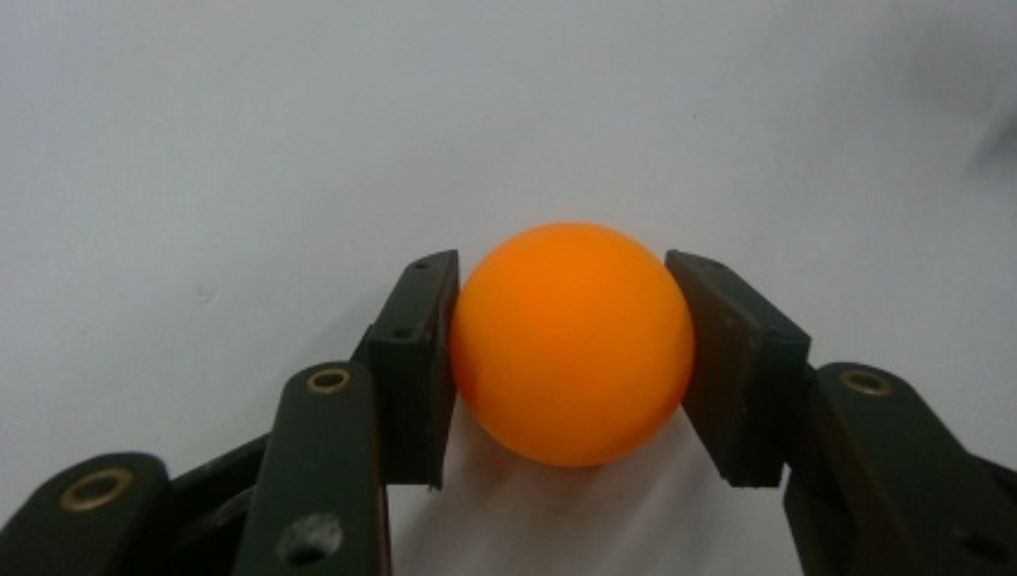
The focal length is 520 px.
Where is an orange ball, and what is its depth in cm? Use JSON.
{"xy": [569, 339], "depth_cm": 7.4}
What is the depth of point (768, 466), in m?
0.078
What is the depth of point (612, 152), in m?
0.145
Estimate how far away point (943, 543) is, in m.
0.048
